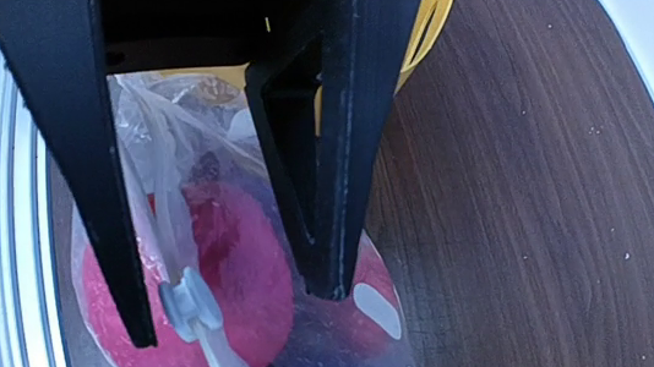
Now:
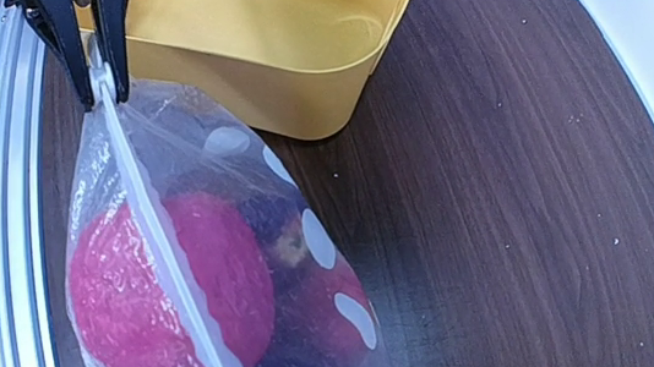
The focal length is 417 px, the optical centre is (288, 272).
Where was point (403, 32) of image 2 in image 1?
hidden
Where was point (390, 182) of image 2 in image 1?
[414, 188]
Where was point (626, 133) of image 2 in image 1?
[642, 148]
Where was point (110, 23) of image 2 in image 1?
moved
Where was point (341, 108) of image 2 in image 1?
hidden
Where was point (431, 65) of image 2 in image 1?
[458, 67]
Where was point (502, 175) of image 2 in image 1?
[523, 185]
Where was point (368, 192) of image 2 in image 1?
[392, 197]
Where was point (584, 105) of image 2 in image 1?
[605, 117]
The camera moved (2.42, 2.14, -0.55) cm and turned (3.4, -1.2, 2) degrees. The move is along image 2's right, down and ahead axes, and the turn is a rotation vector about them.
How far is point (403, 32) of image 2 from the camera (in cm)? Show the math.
Match in image 1: hidden, so can't triangulate
Depth ≈ 37.5 cm
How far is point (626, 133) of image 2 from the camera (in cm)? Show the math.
Match in image 1: (642, 148)
Lens distortion: too large to triangulate
Depth ≈ 34.8 cm
